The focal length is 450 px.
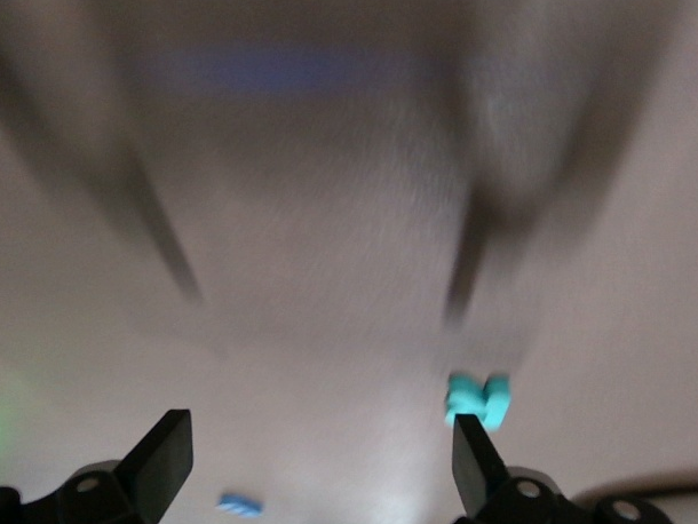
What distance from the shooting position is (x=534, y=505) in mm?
98

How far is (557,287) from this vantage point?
0.475 feet

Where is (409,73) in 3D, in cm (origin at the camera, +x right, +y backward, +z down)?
(1.3, -9.8, -4.1)

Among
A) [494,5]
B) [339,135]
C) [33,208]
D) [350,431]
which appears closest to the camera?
[494,5]

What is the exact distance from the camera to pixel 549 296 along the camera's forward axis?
149 mm

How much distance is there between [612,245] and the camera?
12.9 centimetres

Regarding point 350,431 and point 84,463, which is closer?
point 350,431

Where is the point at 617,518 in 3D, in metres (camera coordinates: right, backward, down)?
(0.057, -0.092, 0.054)

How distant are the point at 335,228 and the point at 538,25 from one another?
73 mm

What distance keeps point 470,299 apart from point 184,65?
112mm

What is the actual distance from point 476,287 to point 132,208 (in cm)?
11.3

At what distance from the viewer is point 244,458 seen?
30.7 centimetres

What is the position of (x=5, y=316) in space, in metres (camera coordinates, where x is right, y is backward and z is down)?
(-0.151, -0.193, 0.024)

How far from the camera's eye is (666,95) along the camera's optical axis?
0.314 feet

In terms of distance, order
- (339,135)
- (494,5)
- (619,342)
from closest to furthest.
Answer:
(494,5) → (339,135) → (619,342)

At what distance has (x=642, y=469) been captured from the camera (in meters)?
0.252

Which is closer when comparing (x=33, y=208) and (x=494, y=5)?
(x=494, y=5)

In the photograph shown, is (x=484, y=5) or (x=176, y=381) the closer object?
(x=484, y=5)

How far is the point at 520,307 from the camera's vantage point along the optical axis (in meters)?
0.154

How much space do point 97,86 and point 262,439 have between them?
229mm

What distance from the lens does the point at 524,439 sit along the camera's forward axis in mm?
238

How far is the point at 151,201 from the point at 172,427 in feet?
0.226

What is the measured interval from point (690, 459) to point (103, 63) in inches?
12.36
